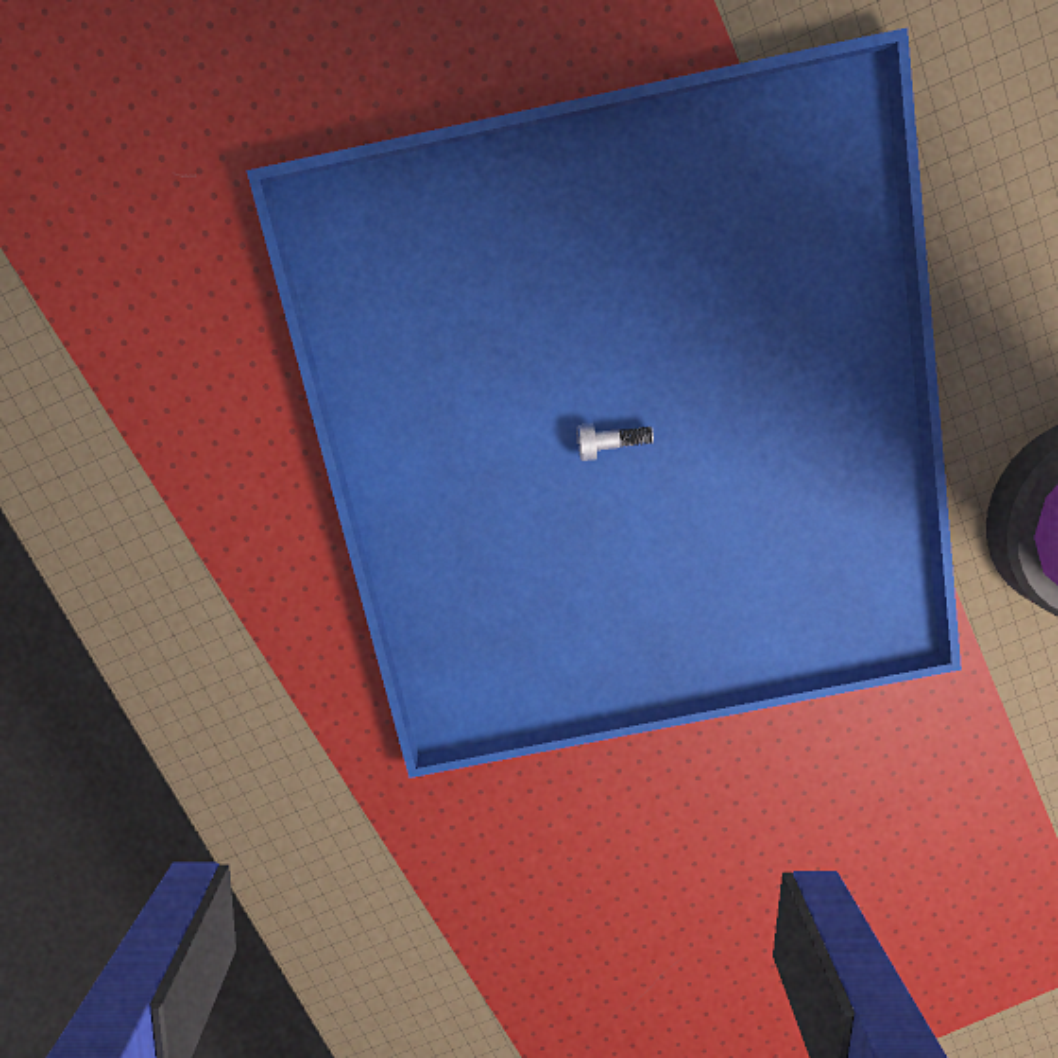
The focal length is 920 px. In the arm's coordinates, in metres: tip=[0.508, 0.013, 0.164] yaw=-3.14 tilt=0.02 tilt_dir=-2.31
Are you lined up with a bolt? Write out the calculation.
Bolt: at (609, 439)
Going straight down, the gripper lands at: (505, 522)
Gap right in the picture ≈ 0.043 m
Gap up in the picture ≈ 0.040 m
Picture right, in the arm's axes = (cos(yaw), sin(yaw)) = (cos(-3.14), sin(-3.14)) = (-1.000, -0.002)
Picture up, in the arm's axes = (-sin(yaw), cos(yaw)) = (0.002, -1.000)
Move = gap right · picture right + gap up · picture up = 0.043 · (-1.000, -0.002) + 0.040 · (0.002, -1.000) = (-0.043, -0.040) m
Goal = tip + move = (0.508, 0.013) + (-0.043, -0.040) = (0.465, -0.027) m
Distance to move = √((-0.043)² + (-0.040)²) = 0.059 m
Lined up (within 0.02 m)? 0.059 ≥ 0.02, so no
